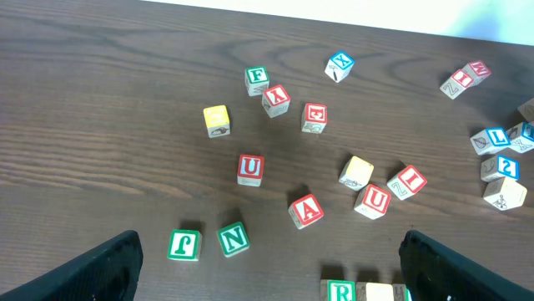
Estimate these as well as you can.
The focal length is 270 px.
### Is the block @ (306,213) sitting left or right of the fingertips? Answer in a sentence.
To reach the block @ (306,213), the hand has to go right.

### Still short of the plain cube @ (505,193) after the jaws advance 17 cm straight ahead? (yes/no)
yes

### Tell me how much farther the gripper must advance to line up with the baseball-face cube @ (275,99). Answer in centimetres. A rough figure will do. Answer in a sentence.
In the gripper's forward direction, the gap from the tips to the baseball-face cube @ (275,99) measures 30 cm.

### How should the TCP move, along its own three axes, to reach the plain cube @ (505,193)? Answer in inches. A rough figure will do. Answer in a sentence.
Move 12 in to the right, 5 in down and 9 in forward.

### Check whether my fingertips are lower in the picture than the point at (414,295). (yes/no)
No.

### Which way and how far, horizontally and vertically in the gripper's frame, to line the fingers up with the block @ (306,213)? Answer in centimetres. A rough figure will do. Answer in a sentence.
The gripper should go 4 cm to the right and 13 cm down.

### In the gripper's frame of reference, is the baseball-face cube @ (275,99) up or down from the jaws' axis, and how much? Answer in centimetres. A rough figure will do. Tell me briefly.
Shift 3 cm down.

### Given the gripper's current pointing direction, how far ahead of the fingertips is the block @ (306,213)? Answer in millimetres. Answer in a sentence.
To be level with the block @ (306,213), the gripper must still advance 182 mm.

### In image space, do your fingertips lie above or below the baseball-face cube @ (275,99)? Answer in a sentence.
The fingertips appear below the baseball-face cube @ (275,99) in the picture.

